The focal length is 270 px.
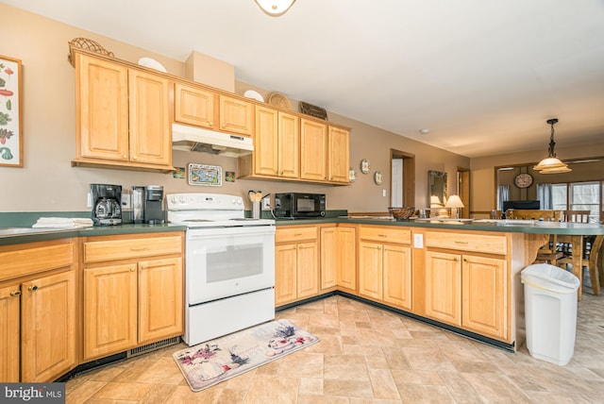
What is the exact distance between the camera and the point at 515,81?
10.2 feet

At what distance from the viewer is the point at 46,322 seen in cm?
152

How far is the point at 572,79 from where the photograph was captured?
3047 millimetres

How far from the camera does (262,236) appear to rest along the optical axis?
2516mm

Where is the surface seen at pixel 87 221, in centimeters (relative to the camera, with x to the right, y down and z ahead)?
(-152, 14, 194)

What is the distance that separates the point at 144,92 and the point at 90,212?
1.05 meters

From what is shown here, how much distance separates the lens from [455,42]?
2.38 m

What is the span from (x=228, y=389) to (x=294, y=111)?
2805 millimetres

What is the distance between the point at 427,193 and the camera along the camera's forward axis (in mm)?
5934

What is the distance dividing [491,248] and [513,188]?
8.22 m

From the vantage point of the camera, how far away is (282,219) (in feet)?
10.2

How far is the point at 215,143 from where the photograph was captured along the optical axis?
2484 millimetres

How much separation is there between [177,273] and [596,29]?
151 inches

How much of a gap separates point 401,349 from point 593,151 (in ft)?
22.5

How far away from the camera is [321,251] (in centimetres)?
313

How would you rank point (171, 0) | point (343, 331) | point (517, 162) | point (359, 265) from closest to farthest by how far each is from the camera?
point (171, 0), point (343, 331), point (359, 265), point (517, 162)

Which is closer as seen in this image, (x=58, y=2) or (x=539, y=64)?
(x=58, y=2)

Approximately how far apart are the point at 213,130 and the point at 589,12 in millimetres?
3063

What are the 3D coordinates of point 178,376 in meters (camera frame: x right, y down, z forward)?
(-0.78, 1.10, 1.73)

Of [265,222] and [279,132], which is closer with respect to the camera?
[265,222]

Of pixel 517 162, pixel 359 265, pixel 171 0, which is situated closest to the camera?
pixel 171 0

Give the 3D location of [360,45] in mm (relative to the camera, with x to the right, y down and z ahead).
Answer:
(517, -1391, 2447)

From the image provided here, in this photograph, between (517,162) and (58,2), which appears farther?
(517,162)
